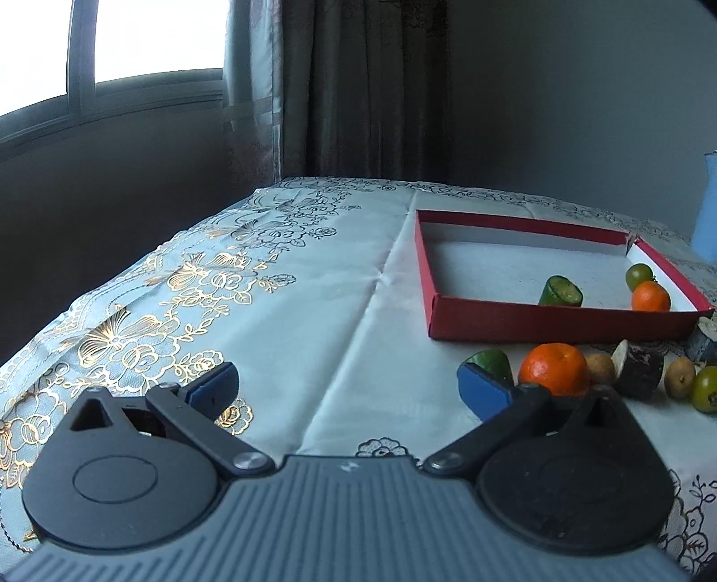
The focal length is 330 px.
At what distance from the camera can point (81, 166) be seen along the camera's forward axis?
0.519 m

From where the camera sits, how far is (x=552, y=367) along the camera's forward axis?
0.151 metres

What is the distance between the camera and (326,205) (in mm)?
502

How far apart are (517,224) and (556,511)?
0.370m

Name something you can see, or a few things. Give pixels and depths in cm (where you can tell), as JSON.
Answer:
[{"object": "shallow red box", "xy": [560, 325], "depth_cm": 19.8}, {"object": "tangerine", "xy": [651, 297]}, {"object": "flowered tablecloth", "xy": [269, 314], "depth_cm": 25.1}, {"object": "green tomato", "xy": [639, 276]}]

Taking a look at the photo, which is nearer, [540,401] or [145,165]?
[540,401]

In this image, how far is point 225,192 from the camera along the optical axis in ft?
2.606

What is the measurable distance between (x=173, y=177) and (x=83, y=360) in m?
0.637

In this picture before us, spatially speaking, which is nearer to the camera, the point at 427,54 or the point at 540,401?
the point at 540,401

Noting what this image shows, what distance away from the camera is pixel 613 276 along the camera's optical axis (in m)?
0.296

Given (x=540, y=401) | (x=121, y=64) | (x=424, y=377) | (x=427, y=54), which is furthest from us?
(x=427, y=54)

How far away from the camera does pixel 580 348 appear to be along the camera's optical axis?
0.203m

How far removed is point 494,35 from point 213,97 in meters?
1.069

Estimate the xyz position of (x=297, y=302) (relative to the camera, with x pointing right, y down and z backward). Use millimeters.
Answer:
(-42, 15, -265)

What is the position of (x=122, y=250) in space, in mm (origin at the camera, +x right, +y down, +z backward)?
(-531, -77, -648)

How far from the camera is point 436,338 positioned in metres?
0.219

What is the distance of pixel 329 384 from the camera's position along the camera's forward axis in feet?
0.614

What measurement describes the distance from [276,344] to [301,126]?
2.098 ft
